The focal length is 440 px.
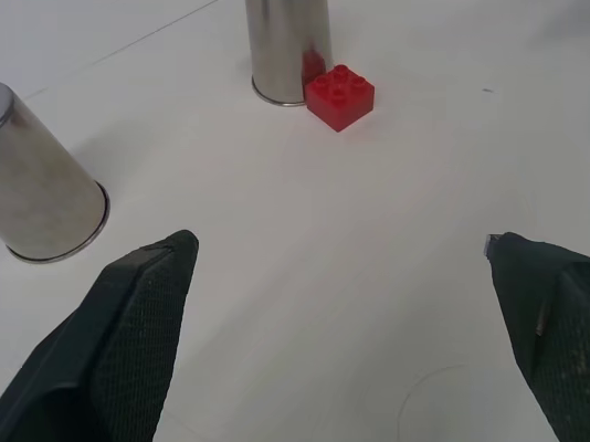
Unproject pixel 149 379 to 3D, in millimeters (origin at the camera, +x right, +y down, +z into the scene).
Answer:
(-24, 26, 74)

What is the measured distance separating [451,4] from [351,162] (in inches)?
7.14

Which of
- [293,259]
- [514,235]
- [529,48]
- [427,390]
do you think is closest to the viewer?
[514,235]

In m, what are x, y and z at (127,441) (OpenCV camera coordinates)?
(-0.025, 0.033, 0.066)

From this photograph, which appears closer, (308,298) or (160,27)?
(308,298)

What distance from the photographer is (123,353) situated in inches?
2.55

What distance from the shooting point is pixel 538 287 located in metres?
0.08

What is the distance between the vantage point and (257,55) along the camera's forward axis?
0.28 meters

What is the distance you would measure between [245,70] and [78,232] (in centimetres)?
15.9

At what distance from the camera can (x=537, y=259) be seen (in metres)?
0.08

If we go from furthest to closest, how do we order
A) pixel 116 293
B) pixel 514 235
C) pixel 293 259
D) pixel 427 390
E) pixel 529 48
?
pixel 529 48
pixel 293 259
pixel 427 390
pixel 514 235
pixel 116 293

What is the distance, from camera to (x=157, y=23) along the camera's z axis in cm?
34.9

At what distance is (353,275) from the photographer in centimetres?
21.5

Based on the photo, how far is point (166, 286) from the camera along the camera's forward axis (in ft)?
0.27

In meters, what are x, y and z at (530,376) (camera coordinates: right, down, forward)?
(0.044, 0.029, 0.080)

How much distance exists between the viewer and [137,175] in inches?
10.54

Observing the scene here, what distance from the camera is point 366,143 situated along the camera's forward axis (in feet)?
0.87

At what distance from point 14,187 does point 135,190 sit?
0.07 meters

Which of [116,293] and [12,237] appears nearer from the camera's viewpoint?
[116,293]

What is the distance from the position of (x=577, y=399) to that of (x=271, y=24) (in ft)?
0.79

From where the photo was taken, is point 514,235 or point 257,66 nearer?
point 514,235

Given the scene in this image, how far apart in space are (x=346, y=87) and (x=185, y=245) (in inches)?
7.85

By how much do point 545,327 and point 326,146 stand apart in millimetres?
204
